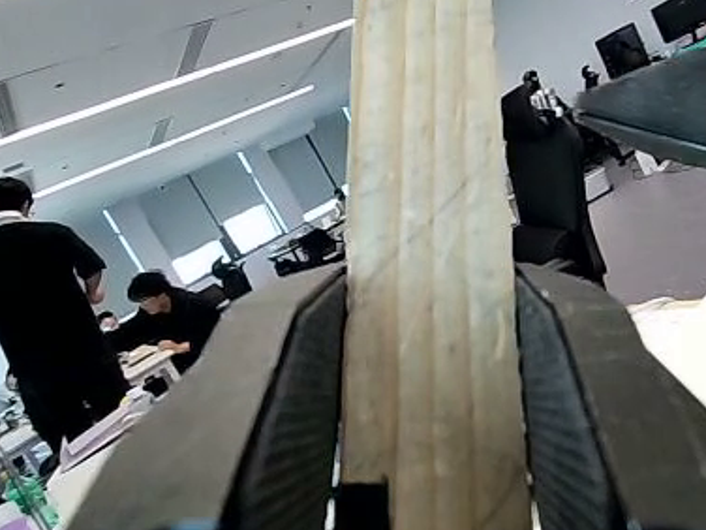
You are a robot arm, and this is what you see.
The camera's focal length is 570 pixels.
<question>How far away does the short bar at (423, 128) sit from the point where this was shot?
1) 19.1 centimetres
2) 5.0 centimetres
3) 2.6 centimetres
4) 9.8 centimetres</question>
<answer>4)</answer>
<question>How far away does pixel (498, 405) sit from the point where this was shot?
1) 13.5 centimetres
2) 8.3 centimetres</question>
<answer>2)</answer>
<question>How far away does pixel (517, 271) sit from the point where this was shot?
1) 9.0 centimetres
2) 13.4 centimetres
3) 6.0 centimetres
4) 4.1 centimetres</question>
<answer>1)</answer>
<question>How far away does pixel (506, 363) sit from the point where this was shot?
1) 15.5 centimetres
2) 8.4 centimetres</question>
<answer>2)</answer>
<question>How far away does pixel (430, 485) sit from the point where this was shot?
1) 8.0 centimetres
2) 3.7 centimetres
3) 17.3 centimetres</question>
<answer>1)</answer>
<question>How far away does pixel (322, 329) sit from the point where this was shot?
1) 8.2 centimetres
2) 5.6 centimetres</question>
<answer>1)</answer>
